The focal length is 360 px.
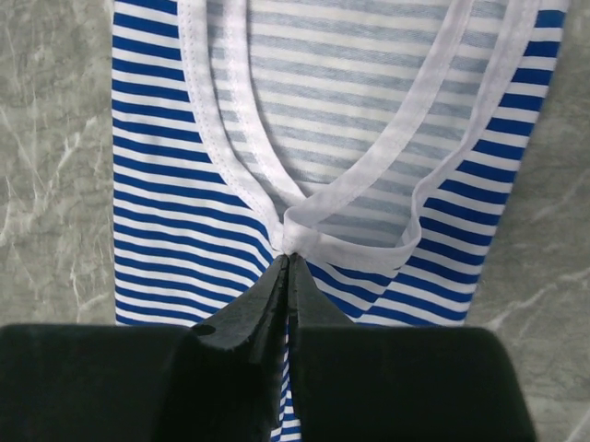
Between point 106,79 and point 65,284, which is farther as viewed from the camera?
point 65,284

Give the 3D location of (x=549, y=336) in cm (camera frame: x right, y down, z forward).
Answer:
(11.8, 5.6, 17.1)

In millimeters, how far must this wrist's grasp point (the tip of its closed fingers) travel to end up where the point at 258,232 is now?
41

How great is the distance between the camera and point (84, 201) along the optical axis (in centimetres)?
21.3

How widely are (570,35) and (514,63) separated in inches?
0.87

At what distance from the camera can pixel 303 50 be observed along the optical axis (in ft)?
0.528

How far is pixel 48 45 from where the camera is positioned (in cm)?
19.1

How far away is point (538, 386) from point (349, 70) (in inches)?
7.06

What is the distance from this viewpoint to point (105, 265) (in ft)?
0.728

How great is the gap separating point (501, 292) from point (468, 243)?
3.1cm

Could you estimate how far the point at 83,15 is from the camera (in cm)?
18.2

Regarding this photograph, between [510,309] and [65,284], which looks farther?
[65,284]

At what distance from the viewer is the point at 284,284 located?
0.365ft

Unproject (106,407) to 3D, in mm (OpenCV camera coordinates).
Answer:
(-16, 16, 29)

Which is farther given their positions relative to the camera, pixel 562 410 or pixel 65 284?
pixel 65 284

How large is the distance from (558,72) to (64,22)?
0.764 ft

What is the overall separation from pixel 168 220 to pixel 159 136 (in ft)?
0.147

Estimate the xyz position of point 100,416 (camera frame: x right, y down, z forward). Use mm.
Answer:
(-16, 16, 29)

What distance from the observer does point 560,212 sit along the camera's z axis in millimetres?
156

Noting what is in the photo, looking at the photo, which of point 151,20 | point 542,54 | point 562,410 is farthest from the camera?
point 562,410

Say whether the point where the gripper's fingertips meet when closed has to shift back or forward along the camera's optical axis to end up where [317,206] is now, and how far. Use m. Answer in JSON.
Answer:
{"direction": "forward", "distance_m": 0.026}

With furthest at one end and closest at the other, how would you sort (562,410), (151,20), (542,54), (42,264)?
(42,264), (562,410), (151,20), (542,54)

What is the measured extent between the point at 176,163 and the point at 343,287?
0.105 metres

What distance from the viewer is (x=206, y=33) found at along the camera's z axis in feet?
0.526

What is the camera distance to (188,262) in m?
0.203

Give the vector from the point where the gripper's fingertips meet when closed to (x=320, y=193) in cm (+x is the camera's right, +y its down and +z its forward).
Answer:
(1.4, -3.1, 2.4)

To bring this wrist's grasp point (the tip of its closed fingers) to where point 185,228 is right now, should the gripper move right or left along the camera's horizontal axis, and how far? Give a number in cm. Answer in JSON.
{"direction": "left", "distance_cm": 5.8}
